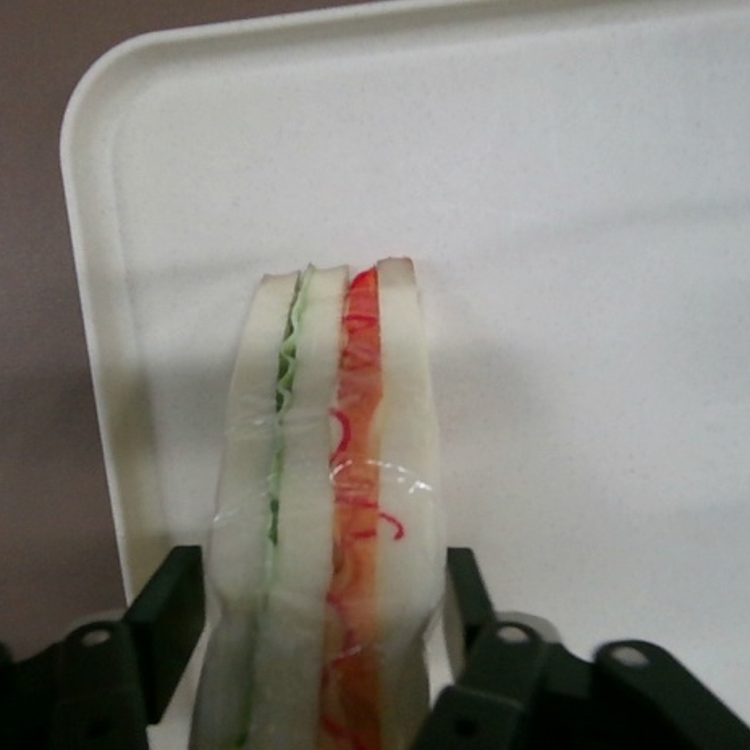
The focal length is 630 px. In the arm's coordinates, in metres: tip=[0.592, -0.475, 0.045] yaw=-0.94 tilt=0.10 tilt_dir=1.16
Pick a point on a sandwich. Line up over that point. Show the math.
Sandwich: at (320, 508)
Spot straight below the gripper: (326, 571)
Offset right in the image ≈ 0.002 m
Offset up in the image ≈ 0.022 m
Image right, in the arm's axes = (cos(yaw), sin(yaw)) = (cos(-0.94), sin(-0.94)) = (0.590, -0.808)
Image up, in the arm's axes = (-sin(yaw), cos(yaw)) = (0.808, 0.590)
Move = offset right × image right + offset up × image up = 0.002 × (0.590, -0.808) + 0.022 × (0.808, 0.590) = (0.019, 0.011) m
New position = tip + move = (0.592, -0.475) + (0.019, 0.011) = (0.611, -0.464) m
Distance to move = √(0.019² + 0.011²) = 0.022 m
Lined up to begin with (within 0.02 m)? 0.022 ≥ 0.02, so no
